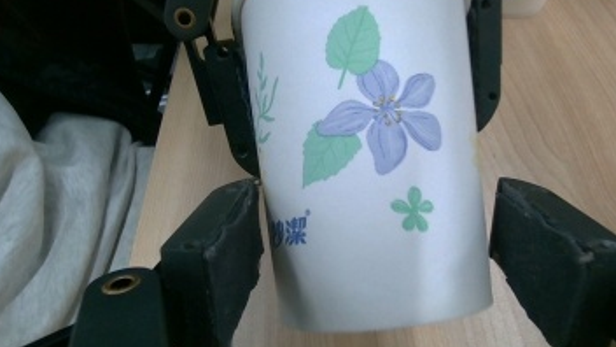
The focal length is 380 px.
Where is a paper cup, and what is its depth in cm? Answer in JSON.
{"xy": [352, 37], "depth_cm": 7.2}
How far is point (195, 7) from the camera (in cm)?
9.5
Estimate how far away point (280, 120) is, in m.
0.078
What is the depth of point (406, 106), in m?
0.072
